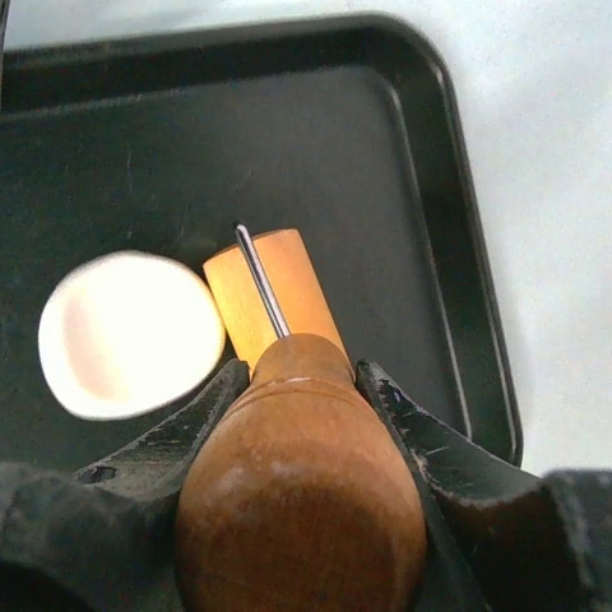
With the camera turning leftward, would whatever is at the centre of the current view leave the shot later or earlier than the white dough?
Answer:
earlier
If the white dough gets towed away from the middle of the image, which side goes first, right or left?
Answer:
left
